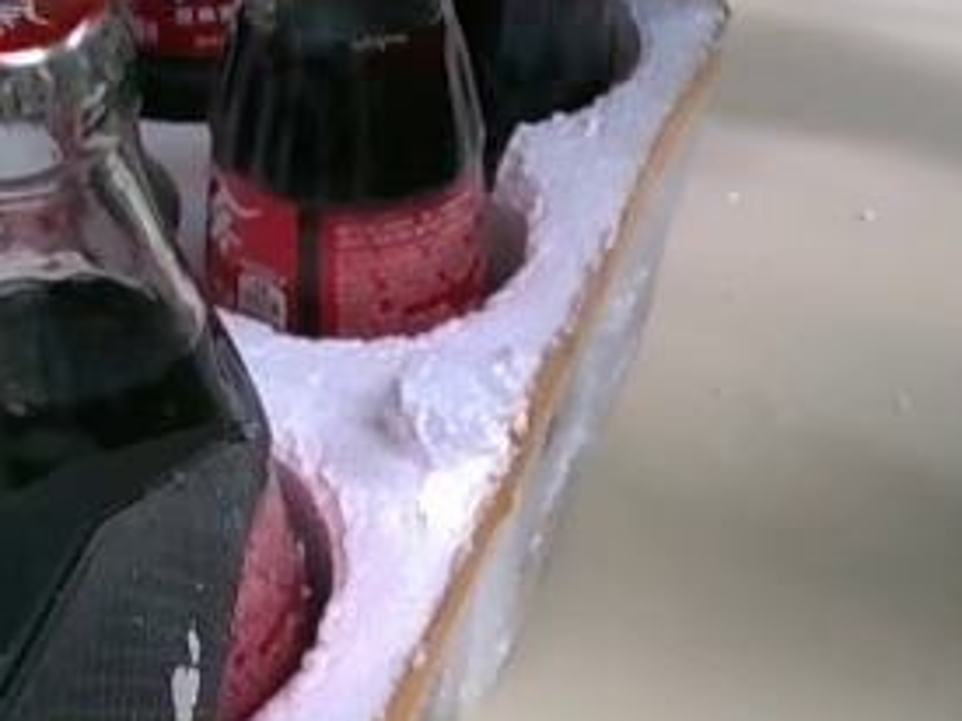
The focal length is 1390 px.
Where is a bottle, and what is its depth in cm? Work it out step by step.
Pixel: (348, 134)
Endpoints: (239, 22), (456, 22)
Apparent size = 456 − 239 = 217 px
True size ≈ 3.5 cm
Distance from the camera = focal length × true size ÷ apparent size = 1390 × 3.5 ÷ 217 = 22.4 cm
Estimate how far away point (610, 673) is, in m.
0.298
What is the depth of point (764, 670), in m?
0.303
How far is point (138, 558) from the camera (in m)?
0.079
